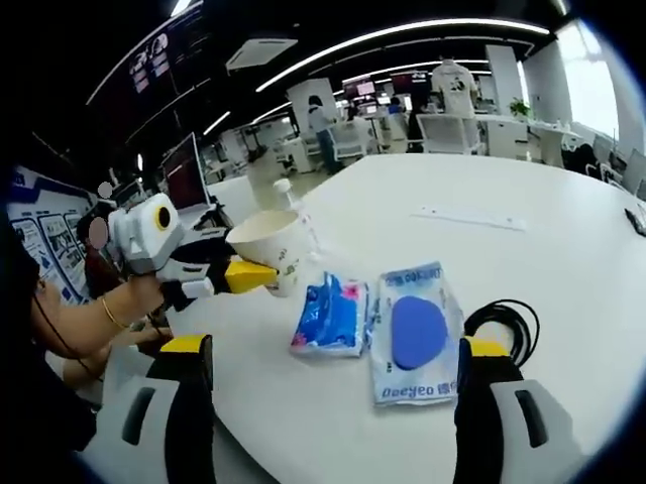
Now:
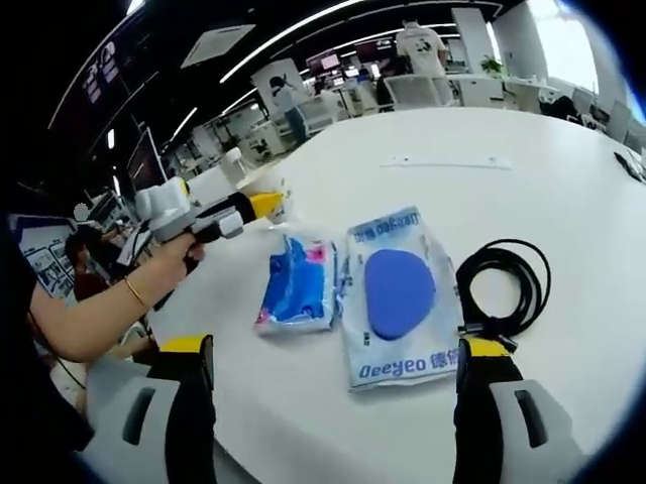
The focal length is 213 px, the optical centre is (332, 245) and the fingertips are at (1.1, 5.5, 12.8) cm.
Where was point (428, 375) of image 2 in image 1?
[435, 398]
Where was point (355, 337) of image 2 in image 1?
[380, 365]
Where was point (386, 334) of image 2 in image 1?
[404, 365]
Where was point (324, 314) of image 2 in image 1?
[355, 343]
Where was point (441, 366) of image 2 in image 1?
[445, 393]
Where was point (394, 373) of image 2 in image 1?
[410, 395]
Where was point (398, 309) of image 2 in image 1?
[416, 345]
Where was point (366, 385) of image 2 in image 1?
[387, 403]
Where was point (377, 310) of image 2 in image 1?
[399, 344]
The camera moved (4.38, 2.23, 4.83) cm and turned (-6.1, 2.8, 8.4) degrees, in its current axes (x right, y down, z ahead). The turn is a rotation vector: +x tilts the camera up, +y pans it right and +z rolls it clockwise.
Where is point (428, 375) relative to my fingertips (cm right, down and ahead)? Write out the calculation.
In image 1: (435, 398)
Lens distortion: too large to triangulate
Depth ≈ 13.4 cm
Right of the camera ≈ 7.6 cm
Down from the camera ≈ 10.4 cm
Offset = (right, down, depth) - fingertips = (7.6, 10.4, 13.4) - (1.1, 5.5, 12.8) = (6.5, 4.9, 0.6) cm
Between the fingers? no
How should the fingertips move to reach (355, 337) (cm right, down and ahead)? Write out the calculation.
In image 1: (380, 365)
Lens distortion: too large to triangulate
Depth ≈ 19.5 cm
Right of the camera ≈ 2.3 cm
Down from the camera ≈ 9.0 cm
Offset = (right, down, depth) - fingertips = (2.3, 9.0, 19.5) - (1.1, 5.5, 12.8) = (1.2, 3.5, 6.7) cm
Between the fingers? no
